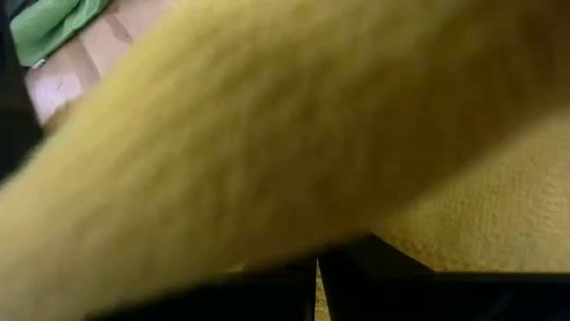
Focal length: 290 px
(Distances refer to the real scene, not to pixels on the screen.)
(1) How far would I have to move to get from the point at column 370, row 259 to the point at column 452, row 277 in a straight line? Tell me briefly.
Solution: I'd say 0.028 m.
(2) How far would I have to move to get from the point at column 141, row 287 to the point at column 345, row 235 in a straight line? Tell me briefly.
Solution: I'd say 0.050 m.
(3) How far would I have to move to get from the point at column 402, row 264 to the point at column 294, row 262 in a straight line? Tell me briefly.
Solution: I'd say 0.023 m.
(4) Which object, the point at column 402, row 264 or the point at column 141, row 287, has more distance to the camera? Tell me briefly.
Solution: It's the point at column 402, row 264.
(5) which is deeper the point at column 452, row 277 or the point at column 294, row 262
Tell me briefly.
Solution: The point at column 294, row 262 is deeper.
(6) farther from camera: the point at column 167, row 294 than the point at column 370, row 259? Write 1 for yes and 0 for no.
Solution: 0
(7) what is distance of the point at column 345, row 235 to the camera
Tell me briefly.
Solution: About 0.074 m from the camera.
